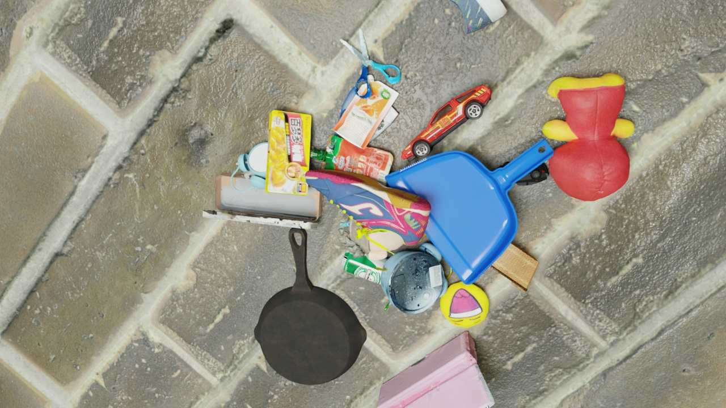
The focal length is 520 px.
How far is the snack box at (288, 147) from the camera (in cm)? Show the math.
Opposite edges: (290, 111), (286, 193)
Actual span across the line of sight ≈ 15.1 cm
Span in the image = √((290 - 286)² + (193 - 111)²) = 82 px
Distance from the camera = focal length · actual span / span in the image = 520 · 15.1 / 82 = 95.8 cm
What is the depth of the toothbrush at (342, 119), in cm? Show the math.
Opposite edges: (355, 88), (340, 136)
Actual span across the line of sight ≈ 9.5 cm
Span in the image = √((355 - 340)² + (136 - 88)²) = 50 px
Distance from the camera = focal length · actual span / span in the image = 520 · 9.5 / 50 = 98.8 cm
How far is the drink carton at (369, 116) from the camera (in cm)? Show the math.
Opposite edges: (384, 83), (347, 141)
Actual span across the line of sight ≈ 12.4 cm
Span in the image = √((384 - 347)² + (141 - 83)²) = 69 px
Distance from the camera = focal length · actual span / span in the image = 520 · 12.4 / 69 = 93.4 cm
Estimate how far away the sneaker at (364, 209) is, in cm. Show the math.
Opposite edges: (306, 179), (426, 225)
Actual span across the line of sight ≈ 22.5 cm
Span in the image = √((426 - 306)² + (225 - 179)²) = 129 px
Distance from the camera = focal length · actual span / span in the image = 520 · 22.5 / 129 = 90.7 cm
